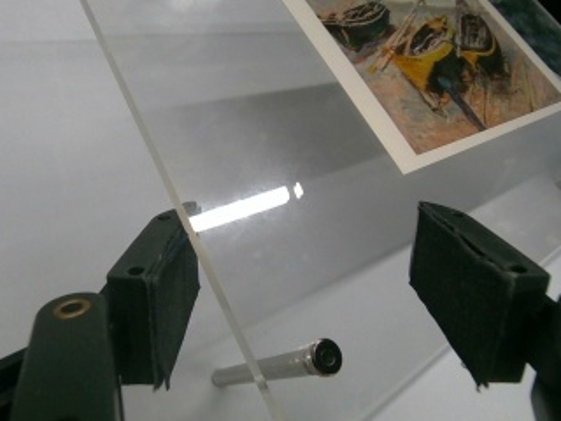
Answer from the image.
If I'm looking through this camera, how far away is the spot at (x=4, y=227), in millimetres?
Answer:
138 mm or so.
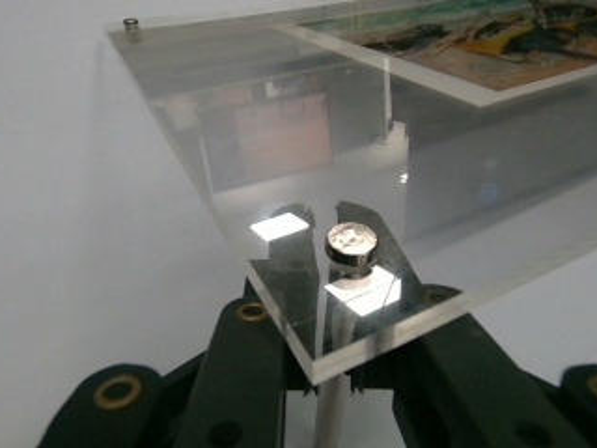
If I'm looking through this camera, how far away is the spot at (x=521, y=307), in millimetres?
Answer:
135 mm or so.
